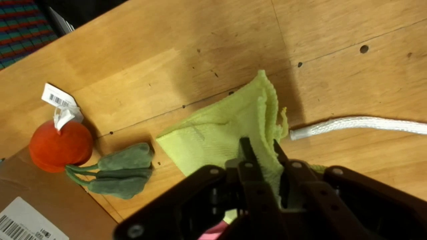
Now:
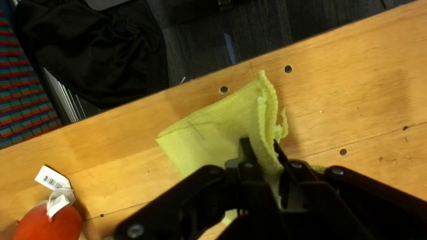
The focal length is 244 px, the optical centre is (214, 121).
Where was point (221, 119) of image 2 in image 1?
moved
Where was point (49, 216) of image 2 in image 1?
[57, 129]
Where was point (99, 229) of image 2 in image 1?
[111, 146]
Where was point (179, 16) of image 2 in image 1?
out of view
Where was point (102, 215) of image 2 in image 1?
[111, 132]
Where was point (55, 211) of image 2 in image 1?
[62, 125]
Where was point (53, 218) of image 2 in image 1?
[61, 130]
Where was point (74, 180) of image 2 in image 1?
[79, 98]
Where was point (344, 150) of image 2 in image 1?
[366, 47]
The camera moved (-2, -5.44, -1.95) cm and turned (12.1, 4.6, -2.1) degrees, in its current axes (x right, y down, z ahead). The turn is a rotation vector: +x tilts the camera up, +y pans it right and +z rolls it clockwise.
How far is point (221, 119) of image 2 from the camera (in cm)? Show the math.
In image 1: it moved, so can't triangulate
Depth ≈ 19.0 cm
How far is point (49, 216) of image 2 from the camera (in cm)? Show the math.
In image 1: (57, 129)
Lens distortion: small
Without the rotation = (57, 129) rotated by (-12.1, -4.6, 2.1) degrees = (21, 177)
Disparity in y = 177 − 216 = -39 px
Pixels from centre = 177 − 121 = 56 px
Depth = (focal length × move down − pixels from centre × move ahead) ÷ disparity = (244 × (-5.44) − 56 × (-1.95)) ÷ (-39) = (-1327.36 − (-109.2)) ÷ (-39) = -1218.16 ÷ (-39) = 31.2 cm
